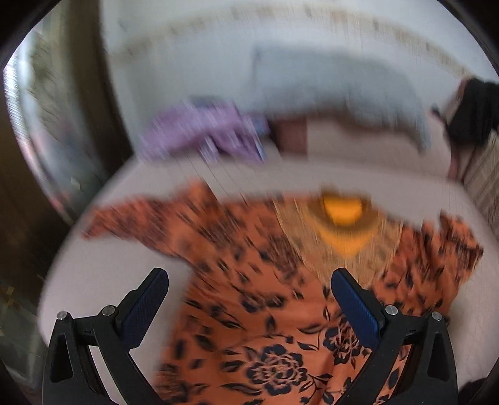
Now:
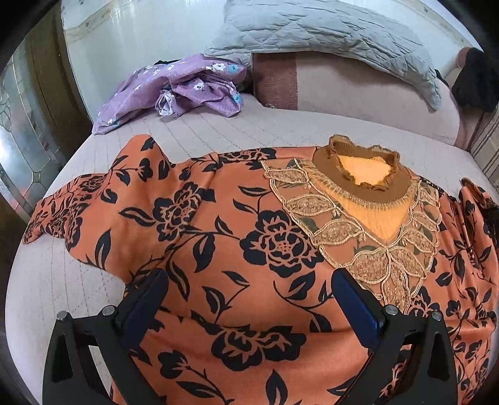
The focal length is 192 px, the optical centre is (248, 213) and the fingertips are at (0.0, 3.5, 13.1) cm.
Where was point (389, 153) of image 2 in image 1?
[364, 197]
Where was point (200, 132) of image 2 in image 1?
[233, 176]
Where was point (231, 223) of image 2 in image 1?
[253, 239]
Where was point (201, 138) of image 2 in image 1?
[234, 181]
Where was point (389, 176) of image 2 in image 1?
[358, 215]
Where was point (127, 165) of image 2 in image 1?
[192, 199]
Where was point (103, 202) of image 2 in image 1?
[181, 221]
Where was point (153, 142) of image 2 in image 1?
[206, 186]
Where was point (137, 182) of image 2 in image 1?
[199, 211]
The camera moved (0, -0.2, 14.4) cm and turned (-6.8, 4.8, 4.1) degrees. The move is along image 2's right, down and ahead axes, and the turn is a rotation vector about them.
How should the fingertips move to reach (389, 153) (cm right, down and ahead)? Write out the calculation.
Match in image 1: (364, 197)
Lens distortion: too large to triangulate
Estimated depth ≈ 22.5 cm
Right of the camera ≈ 21.5 cm
Down from the camera ≈ -9.2 cm
Offset = (right, down, depth) − fingertips = (21.5, -9.2, 22.5) − (0.0, 3.5, 13.1) = (21.5, -12.7, 9.4) cm
Is that point where the fingertips would close? no
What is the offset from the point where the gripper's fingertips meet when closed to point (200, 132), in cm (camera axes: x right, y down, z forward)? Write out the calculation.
Match in image 1: (233, 176)
Lens distortion: too large to triangulate
Estimated depth ≈ 30.5 cm
Right of the camera ≈ -8.4 cm
Down from the camera ≈ -14.0 cm
Offset = (right, down, depth) − fingertips = (-8.4, -14.0, 30.5) − (0.0, 3.5, 13.1) = (-8.4, -17.5, 17.4) cm
Is that point where the fingertips would close? no
